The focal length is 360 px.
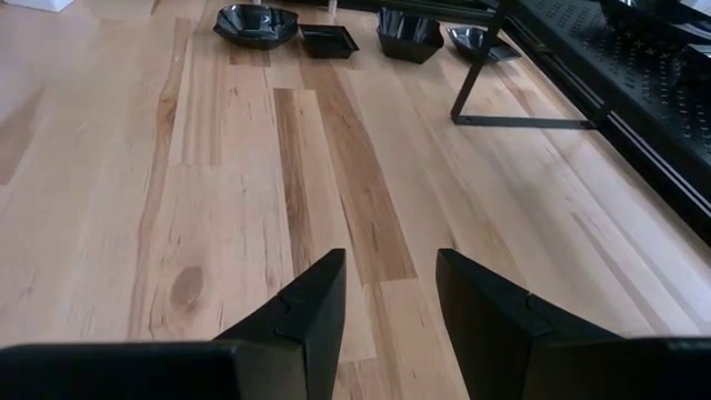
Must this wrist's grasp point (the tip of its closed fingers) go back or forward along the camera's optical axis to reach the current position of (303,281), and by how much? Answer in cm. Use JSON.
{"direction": "back", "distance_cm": 2.7}

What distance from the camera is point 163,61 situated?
0.366m

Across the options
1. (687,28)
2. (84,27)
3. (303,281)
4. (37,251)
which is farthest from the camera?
(84,27)

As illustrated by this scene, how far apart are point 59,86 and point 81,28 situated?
104 mm

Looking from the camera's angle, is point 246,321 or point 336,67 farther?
point 336,67

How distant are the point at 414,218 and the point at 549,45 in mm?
167

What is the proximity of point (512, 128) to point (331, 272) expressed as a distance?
0.399 meters

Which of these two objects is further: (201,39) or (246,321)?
(201,39)

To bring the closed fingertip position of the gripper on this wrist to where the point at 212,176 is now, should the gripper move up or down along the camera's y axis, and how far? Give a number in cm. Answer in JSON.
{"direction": "up", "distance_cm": 4.1}

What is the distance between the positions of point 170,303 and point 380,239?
0.147 m

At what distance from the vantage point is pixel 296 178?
0.993ft

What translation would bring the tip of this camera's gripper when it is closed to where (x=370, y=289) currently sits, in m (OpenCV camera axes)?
(-0.007, 0.040, 0.142)

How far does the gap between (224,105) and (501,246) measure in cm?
28.1

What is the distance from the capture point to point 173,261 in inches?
9.16

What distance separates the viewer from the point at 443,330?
0.797ft

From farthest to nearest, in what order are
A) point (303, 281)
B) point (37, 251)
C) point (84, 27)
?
point (84, 27)
point (37, 251)
point (303, 281)

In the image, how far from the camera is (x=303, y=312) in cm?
6.8

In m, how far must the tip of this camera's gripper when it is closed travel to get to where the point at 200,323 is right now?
0.157

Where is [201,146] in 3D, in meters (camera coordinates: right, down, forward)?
(-0.137, -0.049, 0.303)

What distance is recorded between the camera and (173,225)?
0.820ft

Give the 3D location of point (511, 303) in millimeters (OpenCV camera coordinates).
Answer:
(28, 19, 71)

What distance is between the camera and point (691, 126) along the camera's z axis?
208 mm

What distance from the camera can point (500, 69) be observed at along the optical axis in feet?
1.711

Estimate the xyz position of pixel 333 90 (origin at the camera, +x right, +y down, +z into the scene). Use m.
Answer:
(-0.035, -0.125, 0.398)

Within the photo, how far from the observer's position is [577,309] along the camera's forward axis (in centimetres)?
27.8

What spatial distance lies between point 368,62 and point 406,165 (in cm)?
18.0
